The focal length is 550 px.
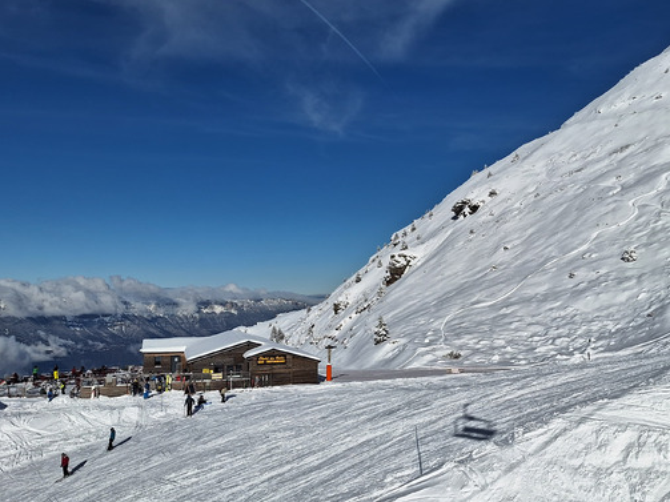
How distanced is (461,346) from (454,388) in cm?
1135

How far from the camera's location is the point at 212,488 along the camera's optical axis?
18417mm

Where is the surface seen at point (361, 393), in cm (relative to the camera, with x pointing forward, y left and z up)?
(2598, -132, -683)

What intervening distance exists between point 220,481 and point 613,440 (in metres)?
13.1

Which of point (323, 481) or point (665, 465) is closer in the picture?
point (665, 465)

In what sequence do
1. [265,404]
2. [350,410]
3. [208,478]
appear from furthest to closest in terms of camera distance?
[265,404] → [350,410] → [208,478]

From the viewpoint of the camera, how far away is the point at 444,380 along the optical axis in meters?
25.3

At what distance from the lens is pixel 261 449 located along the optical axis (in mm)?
21091

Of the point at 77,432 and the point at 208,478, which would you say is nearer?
the point at 208,478

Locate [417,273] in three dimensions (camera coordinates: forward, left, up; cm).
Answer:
(5634, -867, -240)

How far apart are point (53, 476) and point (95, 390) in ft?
36.0

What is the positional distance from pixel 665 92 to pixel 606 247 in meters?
31.3

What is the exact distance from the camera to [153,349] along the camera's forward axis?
41.1 m

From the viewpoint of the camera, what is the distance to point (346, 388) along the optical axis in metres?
28.0

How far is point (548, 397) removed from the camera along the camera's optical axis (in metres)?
16.9

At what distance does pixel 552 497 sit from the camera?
33.6 ft

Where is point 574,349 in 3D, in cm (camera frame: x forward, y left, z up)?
(2792, -1279, -526)

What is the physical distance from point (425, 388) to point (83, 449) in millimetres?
17141

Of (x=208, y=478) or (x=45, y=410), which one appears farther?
(x=45, y=410)

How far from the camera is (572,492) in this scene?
10229 millimetres

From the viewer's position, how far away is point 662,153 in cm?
4614

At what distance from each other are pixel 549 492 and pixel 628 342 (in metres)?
19.0

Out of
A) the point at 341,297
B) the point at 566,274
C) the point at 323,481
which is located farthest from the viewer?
the point at 341,297
